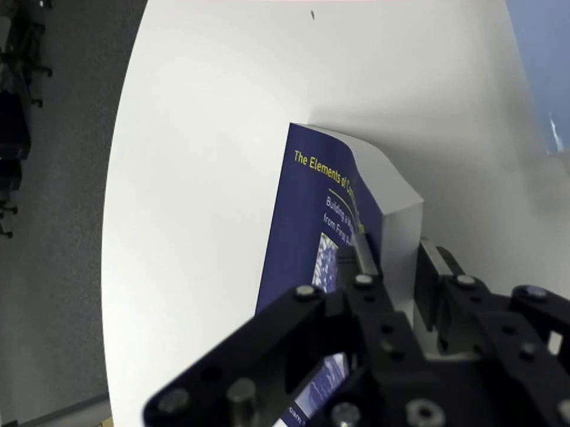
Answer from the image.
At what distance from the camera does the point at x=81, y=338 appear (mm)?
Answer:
2980 millimetres
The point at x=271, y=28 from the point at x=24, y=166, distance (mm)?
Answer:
4005 millimetres
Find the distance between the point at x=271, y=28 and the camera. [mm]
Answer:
344 millimetres
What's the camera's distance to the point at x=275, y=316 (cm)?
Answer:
11.0 centimetres
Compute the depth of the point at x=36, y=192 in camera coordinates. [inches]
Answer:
136.3 inches
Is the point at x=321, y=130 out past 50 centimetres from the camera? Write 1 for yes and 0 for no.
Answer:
0
